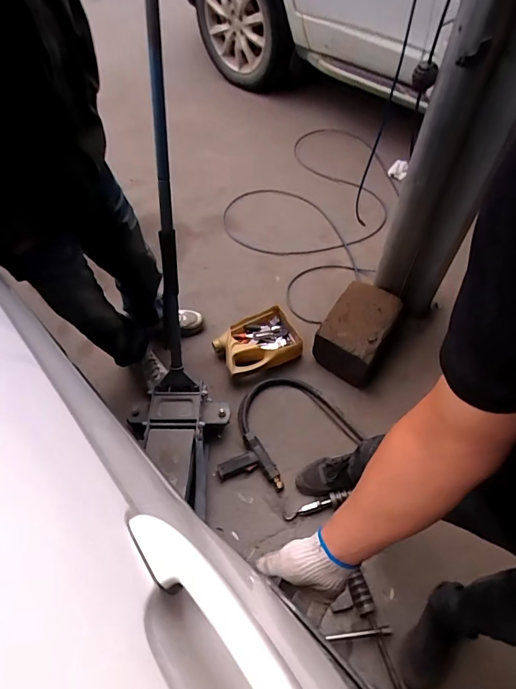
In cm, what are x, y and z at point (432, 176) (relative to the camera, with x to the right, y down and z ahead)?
(49.5, -47.4, 115.2)

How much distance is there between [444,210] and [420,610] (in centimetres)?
113.6

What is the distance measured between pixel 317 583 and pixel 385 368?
106.0 centimetres

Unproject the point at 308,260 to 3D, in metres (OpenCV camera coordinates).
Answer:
(0.220, -0.365, 1.779)

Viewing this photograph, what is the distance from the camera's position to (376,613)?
3.446ft

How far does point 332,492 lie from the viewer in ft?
3.916

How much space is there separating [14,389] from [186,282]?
1143mm

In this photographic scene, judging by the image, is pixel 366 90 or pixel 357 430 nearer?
pixel 357 430

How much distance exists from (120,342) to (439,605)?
3.581 feet

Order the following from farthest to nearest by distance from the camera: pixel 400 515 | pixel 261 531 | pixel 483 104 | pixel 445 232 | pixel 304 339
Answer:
pixel 304 339 → pixel 445 232 → pixel 261 531 → pixel 483 104 → pixel 400 515

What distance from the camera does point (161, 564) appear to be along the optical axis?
0.815 feet

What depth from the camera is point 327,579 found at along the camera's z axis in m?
0.509

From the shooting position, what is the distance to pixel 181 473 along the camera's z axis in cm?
113.0

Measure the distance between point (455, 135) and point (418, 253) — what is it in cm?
39.8

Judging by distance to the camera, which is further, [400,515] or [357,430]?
[357,430]

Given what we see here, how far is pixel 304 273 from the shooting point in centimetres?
174.0

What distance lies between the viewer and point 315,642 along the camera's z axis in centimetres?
45.0

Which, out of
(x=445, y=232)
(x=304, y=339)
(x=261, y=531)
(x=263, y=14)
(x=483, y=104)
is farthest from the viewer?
(x=263, y=14)

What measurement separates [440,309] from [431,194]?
0.526m

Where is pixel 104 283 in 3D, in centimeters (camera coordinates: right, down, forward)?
(-61.8, -24.7, 163.8)

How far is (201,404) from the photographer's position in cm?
127.2

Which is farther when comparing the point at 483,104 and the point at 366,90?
the point at 366,90

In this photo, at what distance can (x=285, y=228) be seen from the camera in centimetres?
188.9
